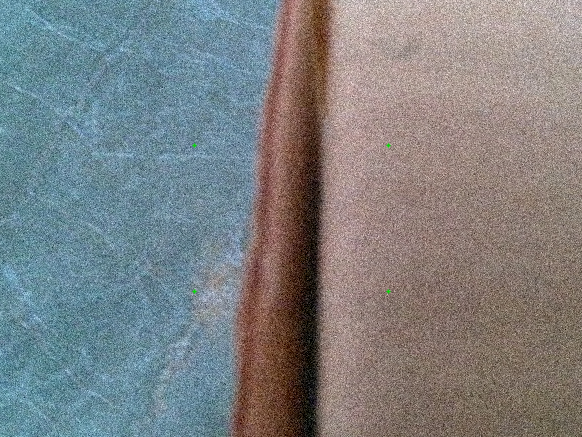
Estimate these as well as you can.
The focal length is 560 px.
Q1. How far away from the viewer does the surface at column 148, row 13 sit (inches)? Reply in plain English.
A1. The surface at column 148, row 13 sits about 5.9 inches away.

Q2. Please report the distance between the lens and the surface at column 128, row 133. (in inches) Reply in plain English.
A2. 5.5 inches from the camera.

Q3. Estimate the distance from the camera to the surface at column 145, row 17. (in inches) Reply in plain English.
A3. Depth: 5.9 inches.

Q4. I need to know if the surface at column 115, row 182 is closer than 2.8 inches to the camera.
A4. No

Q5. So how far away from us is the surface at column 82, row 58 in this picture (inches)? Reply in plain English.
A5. Its depth is about 5.7 inches.

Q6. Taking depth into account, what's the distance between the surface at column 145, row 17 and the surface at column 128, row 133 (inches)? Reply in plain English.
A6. 1.3 inches or so.

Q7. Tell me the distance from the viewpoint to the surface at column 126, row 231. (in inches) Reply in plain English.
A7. About 5.1 inches.

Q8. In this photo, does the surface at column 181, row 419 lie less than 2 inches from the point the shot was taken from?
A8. No

